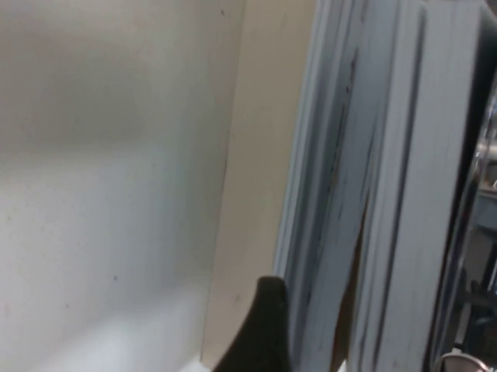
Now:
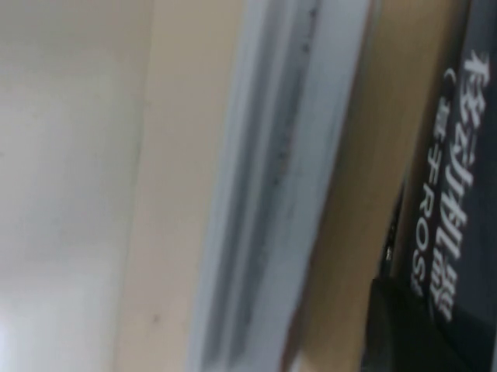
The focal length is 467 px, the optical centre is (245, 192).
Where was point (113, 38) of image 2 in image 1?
[227, 96]
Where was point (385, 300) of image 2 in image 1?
on the gripper
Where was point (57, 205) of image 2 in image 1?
[186, 215]
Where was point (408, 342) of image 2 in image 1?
on the gripper
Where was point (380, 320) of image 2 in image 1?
on the gripper
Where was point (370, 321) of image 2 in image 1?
on the gripper
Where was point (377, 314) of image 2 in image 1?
on the gripper
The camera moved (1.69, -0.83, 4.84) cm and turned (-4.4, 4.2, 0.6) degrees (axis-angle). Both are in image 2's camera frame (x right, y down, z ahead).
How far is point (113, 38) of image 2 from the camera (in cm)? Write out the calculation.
Match in image 1: (227, 96)
Lens distortion: small
Corrected for the turn = (227, 96) rotated by (4.4, -4.2, -0.6) degrees = (191, 58)
Disparity in x = 191 - 113 = 78 px
Pixels from centre = 191 - 245 = -54 px
Depth = (focal length × move right - pixels from centre × move ahead) / disparity = (467 × 1.69 - (-54) × 4.84) / 78 = (789.23 - (-261.36)) / 78 = 1050.59 / 78 = 13.5 cm
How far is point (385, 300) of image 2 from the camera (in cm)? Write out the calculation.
Match in image 1: it moves with the camera, so can't triangulate
Depth ≈ 9.7 cm
